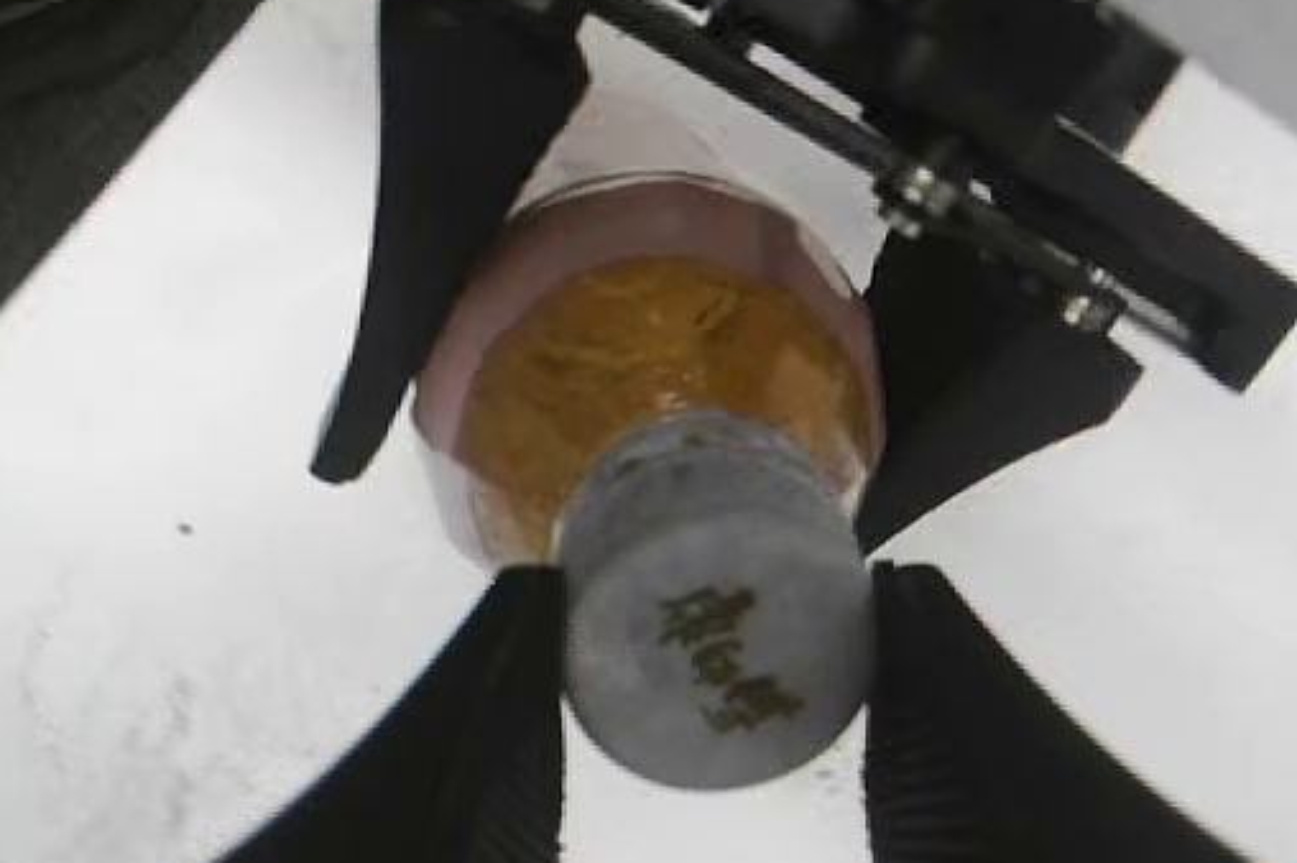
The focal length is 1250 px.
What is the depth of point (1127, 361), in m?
0.18
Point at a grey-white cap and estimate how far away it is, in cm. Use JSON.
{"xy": [718, 670], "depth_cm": 11.0}
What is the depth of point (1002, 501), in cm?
37.1
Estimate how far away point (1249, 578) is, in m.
0.40
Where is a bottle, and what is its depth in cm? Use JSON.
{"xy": [652, 389], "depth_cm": 14.1}
